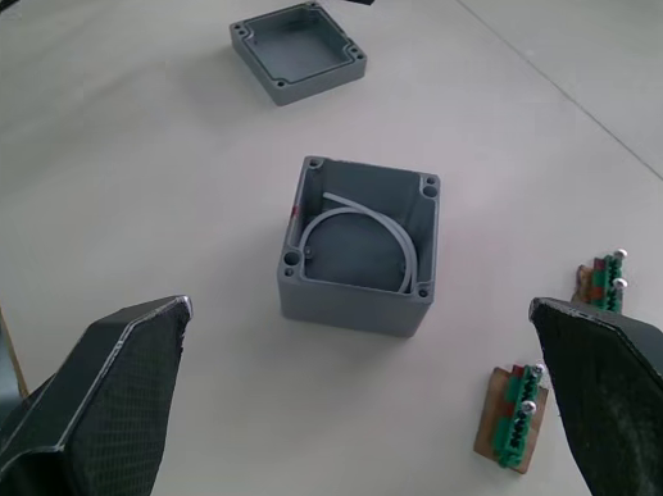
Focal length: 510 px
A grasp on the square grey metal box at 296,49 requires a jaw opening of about 7 centimeters.
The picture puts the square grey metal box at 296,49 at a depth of 36 centimeters.
